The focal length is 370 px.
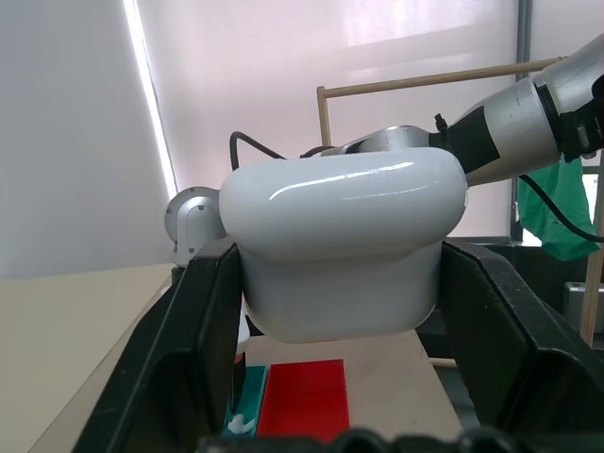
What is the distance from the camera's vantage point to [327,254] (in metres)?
0.081

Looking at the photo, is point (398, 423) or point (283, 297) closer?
point (283, 297)

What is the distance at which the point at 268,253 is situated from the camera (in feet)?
0.264

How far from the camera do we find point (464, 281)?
8.3cm

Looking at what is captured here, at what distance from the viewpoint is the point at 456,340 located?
0.284ft

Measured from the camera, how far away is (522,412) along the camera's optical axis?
64mm

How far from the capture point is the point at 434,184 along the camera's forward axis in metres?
0.076

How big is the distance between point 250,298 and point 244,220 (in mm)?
28

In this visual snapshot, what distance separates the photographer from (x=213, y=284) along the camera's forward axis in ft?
0.251

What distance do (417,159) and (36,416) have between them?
45.8cm

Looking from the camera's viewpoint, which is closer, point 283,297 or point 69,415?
point 283,297

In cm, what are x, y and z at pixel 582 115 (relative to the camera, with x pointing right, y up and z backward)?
(18.6, 7.4, -24.2)

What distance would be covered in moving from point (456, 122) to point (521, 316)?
0.276 m

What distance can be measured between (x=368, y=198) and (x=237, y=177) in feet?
0.094

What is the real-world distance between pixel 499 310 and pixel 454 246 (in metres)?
0.027

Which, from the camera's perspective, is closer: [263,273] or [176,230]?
[263,273]

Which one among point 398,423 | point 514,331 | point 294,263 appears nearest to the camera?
point 514,331

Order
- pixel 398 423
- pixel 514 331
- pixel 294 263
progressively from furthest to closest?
pixel 398 423 → pixel 294 263 → pixel 514 331

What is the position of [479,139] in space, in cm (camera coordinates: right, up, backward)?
(13.5, 6.7, -28.0)

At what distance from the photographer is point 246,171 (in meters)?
0.082

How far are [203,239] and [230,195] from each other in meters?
0.234

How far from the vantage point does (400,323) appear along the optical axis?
96mm

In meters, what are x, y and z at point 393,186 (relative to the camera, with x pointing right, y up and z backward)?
(0.018, 0.008, -0.076)
